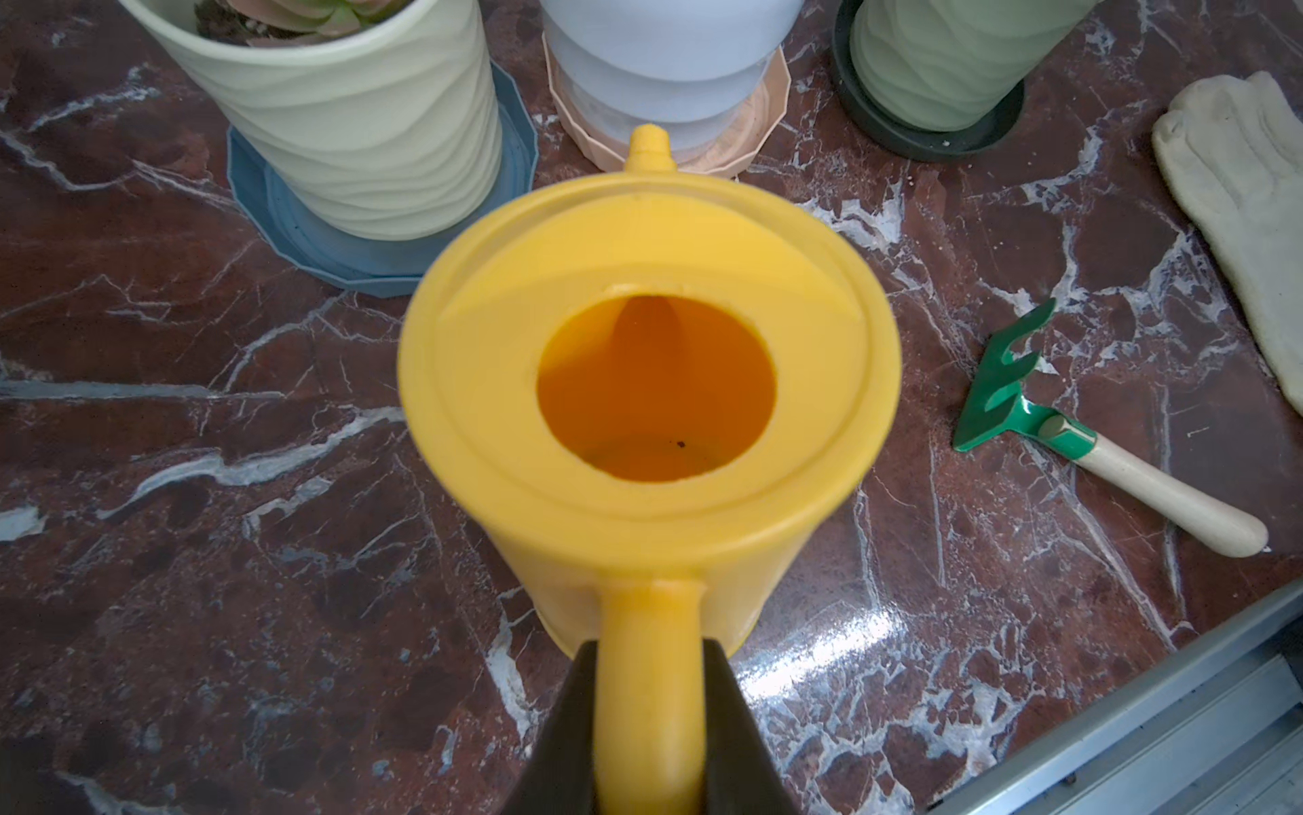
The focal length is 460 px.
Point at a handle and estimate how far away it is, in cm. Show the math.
Location: (649, 708)
Edge pixels: (596, 697), (704, 697)
Size in pixels = 704 − 596 = 108 px
Real size ≈ 1.5 cm
Distance from the camera = focal length × real size ÷ size in pixels = 460 × 1.5 ÷ 108 = 6.4 cm
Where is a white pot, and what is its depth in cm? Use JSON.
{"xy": [368, 114], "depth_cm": 15.2}
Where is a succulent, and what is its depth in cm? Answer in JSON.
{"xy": [328, 26], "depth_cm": 15.2}
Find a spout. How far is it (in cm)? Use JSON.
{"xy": [649, 142], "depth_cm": 10.8}
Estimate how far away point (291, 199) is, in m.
0.210
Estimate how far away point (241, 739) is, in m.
0.174
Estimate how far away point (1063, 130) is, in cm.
30.6
